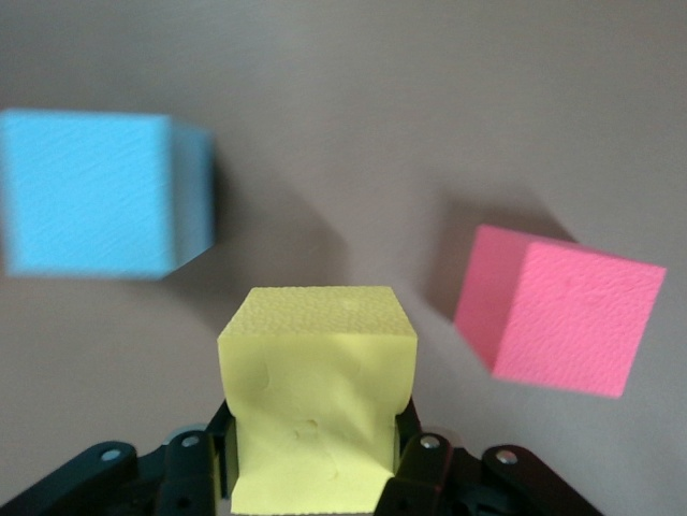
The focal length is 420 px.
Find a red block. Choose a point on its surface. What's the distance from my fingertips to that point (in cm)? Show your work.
Where the fingertips would meet: at (320, 420), depth ≈ 16.4 cm
Red block: at (557, 313), depth ≈ 17.0 cm
Ahead = object depth − fingertip depth = 17.0 − 16.4 = 0.6 cm
Right of the fingertips ≈ 9.7 cm
Down from the fingertips ≈ -4.1 cm
Total distance = √(ahead² + right² + down²) = √(0.6² + 9.7² + (-4.1)²) = 10.5 cm
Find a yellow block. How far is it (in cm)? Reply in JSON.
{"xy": [317, 398], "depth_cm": 12.6}
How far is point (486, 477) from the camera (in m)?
0.106
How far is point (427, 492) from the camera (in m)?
0.087
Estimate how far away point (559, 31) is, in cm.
20.6
